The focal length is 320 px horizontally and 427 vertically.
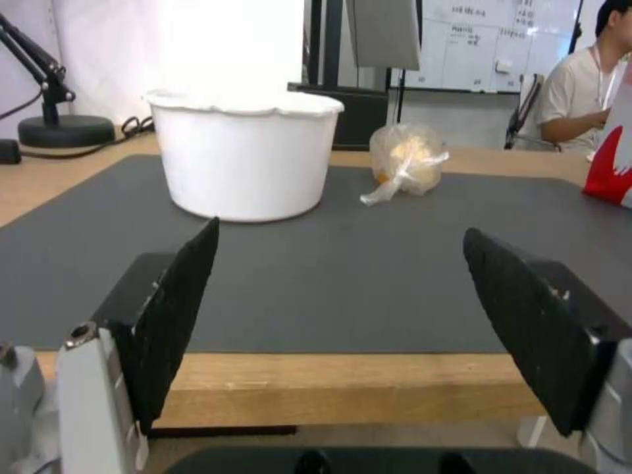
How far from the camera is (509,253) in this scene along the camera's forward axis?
0.094 meters

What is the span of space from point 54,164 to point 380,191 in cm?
46.5

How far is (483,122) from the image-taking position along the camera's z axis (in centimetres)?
307.2

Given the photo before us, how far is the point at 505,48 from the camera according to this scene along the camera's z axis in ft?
9.107

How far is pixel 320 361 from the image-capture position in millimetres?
195

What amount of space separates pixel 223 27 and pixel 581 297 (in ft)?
2.560

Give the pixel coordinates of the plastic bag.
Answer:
[405,161]

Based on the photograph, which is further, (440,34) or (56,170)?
(440,34)

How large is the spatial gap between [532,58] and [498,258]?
11.536 feet

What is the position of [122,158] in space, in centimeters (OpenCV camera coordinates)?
(-30.0, -9.3, 49.5)

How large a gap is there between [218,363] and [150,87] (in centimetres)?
70.4

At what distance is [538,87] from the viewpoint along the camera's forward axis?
80.72 inches

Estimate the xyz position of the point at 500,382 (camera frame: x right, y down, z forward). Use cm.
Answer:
(11.2, 6.6, 19.2)

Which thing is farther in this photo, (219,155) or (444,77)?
(444,77)

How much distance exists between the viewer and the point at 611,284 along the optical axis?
0.281m

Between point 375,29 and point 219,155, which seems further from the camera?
point 375,29

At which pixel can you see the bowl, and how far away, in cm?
(243, 157), 29.8 cm

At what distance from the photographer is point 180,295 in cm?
9.7

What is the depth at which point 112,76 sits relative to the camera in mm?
716
